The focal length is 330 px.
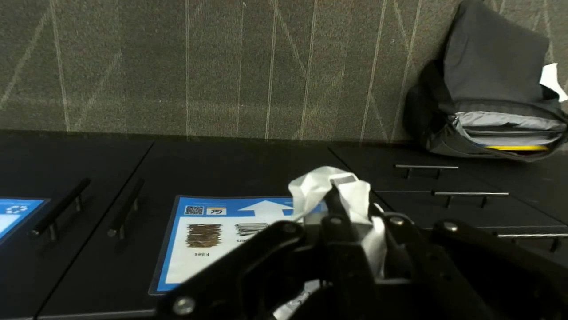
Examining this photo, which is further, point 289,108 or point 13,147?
point 289,108

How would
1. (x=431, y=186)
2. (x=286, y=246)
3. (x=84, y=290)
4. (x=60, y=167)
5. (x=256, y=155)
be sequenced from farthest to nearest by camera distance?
(x=256, y=155) > (x=431, y=186) > (x=60, y=167) > (x=84, y=290) > (x=286, y=246)

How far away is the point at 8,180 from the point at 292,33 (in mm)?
695

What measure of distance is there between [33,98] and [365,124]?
35.60 inches

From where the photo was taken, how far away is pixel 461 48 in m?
0.92

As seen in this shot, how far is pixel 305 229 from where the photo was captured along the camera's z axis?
0.12 metres

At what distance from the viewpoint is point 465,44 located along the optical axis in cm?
92.8

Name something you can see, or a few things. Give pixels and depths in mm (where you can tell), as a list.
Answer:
- tissue (310, 191)
- bag (497, 89): 927 mm

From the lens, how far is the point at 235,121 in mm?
932

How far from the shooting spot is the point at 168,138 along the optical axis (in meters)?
0.90

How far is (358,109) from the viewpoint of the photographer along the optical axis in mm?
987

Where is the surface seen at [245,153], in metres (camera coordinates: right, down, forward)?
(-0.096, -0.021, 0.788)

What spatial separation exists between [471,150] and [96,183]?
0.86m

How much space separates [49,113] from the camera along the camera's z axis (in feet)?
2.76

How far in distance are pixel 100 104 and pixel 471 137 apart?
0.99 meters

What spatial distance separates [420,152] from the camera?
3.045 ft

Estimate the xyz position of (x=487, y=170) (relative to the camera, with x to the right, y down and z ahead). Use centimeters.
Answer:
(51.2, 2.1, 82.5)

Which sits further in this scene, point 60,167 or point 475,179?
point 475,179
